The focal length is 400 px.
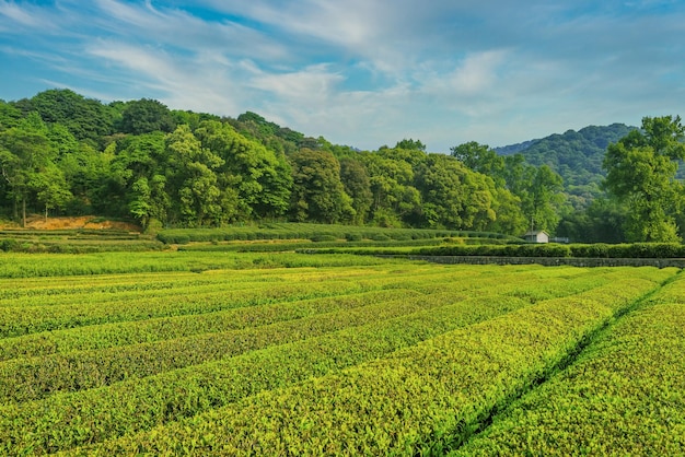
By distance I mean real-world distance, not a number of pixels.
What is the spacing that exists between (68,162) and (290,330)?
54168 millimetres

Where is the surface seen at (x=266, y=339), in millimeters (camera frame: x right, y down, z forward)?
(-1345, 1964, 7121)

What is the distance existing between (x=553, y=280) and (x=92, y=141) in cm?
7220

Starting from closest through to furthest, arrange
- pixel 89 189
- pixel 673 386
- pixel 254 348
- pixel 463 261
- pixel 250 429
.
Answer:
1. pixel 250 429
2. pixel 673 386
3. pixel 254 348
4. pixel 463 261
5. pixel 89 189

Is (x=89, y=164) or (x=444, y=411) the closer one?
(x=444, y=411)

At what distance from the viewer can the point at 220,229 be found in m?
42.2

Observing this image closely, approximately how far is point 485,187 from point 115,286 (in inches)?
2548

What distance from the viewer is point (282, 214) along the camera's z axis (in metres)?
56.8

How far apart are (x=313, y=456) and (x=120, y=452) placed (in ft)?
5.24

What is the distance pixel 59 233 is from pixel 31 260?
63.2 feet

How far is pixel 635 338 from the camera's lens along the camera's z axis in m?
6.26

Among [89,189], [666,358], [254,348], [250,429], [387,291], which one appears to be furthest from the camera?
[89,189]

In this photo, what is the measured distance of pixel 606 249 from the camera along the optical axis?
24.4 metres

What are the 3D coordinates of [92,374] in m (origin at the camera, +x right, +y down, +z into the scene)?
(-3.53, 2.06, 5.69)

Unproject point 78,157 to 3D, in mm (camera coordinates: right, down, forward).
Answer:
(-35211, -9404, 53656)

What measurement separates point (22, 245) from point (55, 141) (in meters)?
39.3

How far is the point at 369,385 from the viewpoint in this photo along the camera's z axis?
4.51 m

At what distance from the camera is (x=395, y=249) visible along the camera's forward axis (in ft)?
106

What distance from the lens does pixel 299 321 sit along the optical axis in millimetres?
8148

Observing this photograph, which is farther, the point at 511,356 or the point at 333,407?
the point at 511,356

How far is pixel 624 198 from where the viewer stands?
4031 cm

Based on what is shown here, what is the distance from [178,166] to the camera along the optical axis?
151 feet

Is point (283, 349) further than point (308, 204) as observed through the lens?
No
